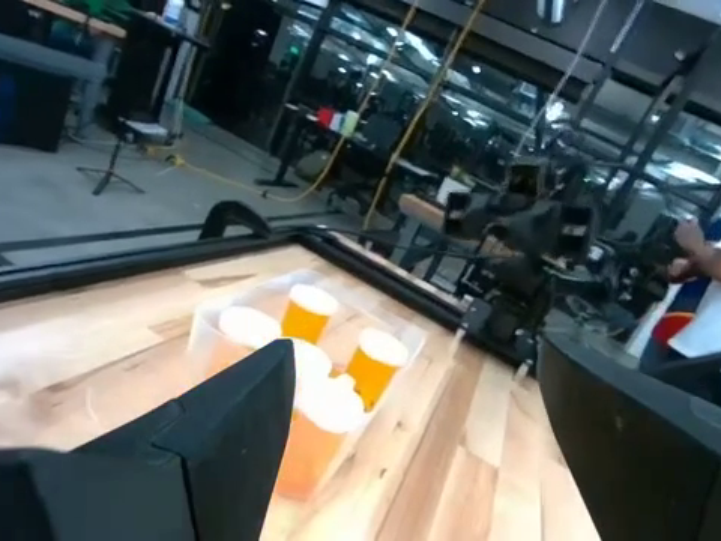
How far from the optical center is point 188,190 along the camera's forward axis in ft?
12.207

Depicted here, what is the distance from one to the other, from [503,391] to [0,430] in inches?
21.12

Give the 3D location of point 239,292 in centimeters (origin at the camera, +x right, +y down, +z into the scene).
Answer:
(-13.9, 2.5, 56.7)

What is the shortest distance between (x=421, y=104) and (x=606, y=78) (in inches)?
58.71

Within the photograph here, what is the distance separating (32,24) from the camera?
117.78 inches

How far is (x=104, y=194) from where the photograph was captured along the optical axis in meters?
2.943

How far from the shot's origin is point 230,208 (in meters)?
0.721

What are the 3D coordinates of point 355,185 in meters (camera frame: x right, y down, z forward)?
(-0.046, -0.783, 4.514)

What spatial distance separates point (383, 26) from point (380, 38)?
102mm

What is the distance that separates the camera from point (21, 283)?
387mm

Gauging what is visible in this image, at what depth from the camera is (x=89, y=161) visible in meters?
3.352

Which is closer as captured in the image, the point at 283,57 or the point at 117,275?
the point at 117,275

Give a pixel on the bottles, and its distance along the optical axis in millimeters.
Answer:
[377,367], 410 millimeters

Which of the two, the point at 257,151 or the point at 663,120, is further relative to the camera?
the point at 257,151

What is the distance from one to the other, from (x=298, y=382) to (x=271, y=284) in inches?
12.62

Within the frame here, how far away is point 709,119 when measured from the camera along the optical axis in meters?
3.586

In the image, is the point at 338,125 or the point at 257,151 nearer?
the point at 338,125

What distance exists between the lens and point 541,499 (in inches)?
17.37
